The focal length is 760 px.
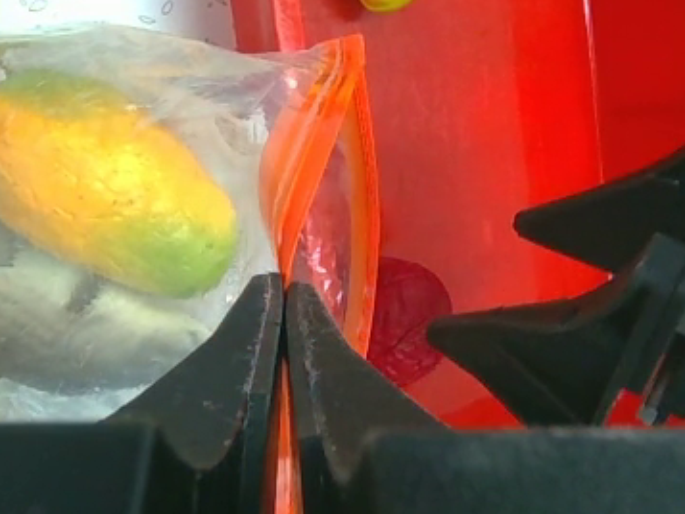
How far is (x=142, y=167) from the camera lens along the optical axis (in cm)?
25.7

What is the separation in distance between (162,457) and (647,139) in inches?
19.54

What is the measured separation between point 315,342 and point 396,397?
21 mm

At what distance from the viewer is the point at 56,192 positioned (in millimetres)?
246

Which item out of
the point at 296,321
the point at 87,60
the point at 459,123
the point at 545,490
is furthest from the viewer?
the point at 459,123

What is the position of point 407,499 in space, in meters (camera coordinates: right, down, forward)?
(0.003, 0.010, 0.032)

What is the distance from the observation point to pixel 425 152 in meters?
0.431

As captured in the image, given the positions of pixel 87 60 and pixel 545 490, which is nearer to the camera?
pixel 545 490

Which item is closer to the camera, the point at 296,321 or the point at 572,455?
the point at 572,455

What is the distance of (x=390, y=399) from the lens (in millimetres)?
87

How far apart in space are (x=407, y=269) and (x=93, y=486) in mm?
341

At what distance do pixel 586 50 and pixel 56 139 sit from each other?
370 millimetres

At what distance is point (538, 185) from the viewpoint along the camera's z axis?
483mm

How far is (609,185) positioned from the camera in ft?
1.132

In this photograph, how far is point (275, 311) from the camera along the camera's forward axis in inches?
4.80

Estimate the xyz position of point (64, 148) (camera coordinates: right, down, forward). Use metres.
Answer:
(-0.093, -0.036, 0.243)

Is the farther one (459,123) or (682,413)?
(459,123)

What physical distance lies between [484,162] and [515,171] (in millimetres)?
26

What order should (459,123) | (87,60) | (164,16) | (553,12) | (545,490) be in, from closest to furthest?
(545,490) → (87,60) → (164,16) → (459,123) → (553,12)

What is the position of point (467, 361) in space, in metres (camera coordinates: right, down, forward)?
(0.050, 0.042, 0.313)

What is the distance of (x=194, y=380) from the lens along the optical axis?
92 millimetres

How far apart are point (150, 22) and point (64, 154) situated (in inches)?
4.84

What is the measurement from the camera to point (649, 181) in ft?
1.078
